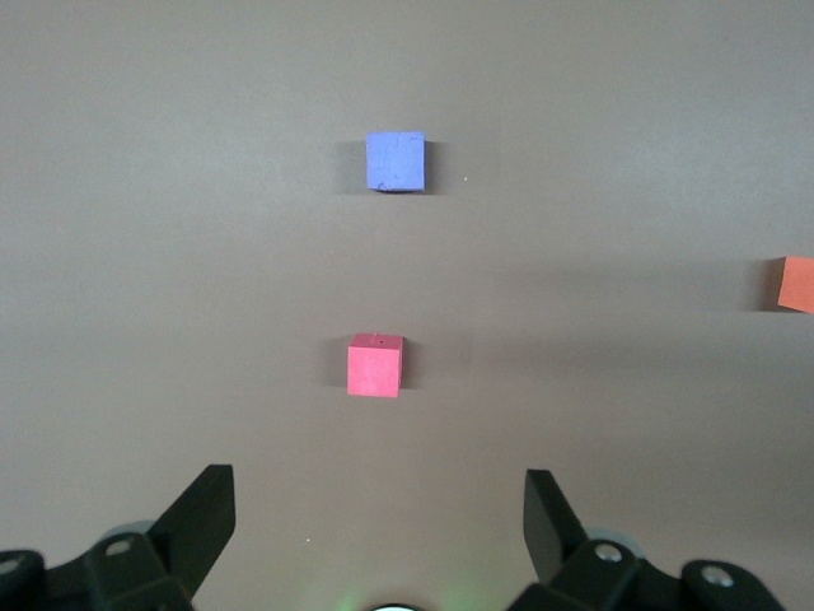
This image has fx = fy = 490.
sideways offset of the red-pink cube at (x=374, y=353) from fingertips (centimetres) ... 3.2 left
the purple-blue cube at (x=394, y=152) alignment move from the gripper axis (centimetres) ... 0.7 left, 19.9 up
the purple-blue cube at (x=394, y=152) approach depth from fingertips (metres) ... 0.379
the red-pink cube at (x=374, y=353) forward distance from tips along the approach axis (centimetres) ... 40.6
